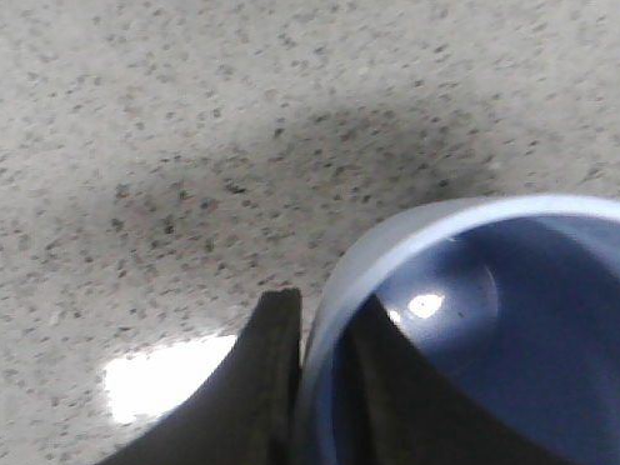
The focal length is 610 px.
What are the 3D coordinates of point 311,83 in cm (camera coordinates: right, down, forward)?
(0.1, -4.8, 19.5)

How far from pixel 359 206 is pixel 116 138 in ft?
0.262

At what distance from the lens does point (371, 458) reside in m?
0.075

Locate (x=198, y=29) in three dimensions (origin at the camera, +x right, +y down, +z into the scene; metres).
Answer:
(-0.036, -0.065, 0.192)

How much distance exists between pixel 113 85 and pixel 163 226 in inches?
1.86

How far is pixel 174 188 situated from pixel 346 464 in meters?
0.117

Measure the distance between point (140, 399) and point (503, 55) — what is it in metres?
0.160

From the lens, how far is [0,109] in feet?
0.625

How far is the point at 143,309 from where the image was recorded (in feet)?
0.645

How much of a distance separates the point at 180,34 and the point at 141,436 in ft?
0.485

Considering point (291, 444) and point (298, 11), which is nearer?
point (291, 444)

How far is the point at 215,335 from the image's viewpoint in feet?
0.650

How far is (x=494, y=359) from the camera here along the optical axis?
18.8cm

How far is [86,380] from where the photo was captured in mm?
197

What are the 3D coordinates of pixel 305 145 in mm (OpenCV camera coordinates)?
(-1, -28, 196)

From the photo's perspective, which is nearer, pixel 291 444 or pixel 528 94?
pixel 291 444

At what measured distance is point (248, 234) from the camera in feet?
0.645

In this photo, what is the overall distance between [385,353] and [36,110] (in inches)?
5.83

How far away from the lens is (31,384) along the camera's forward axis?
0.196m

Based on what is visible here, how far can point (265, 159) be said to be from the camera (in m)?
0.196
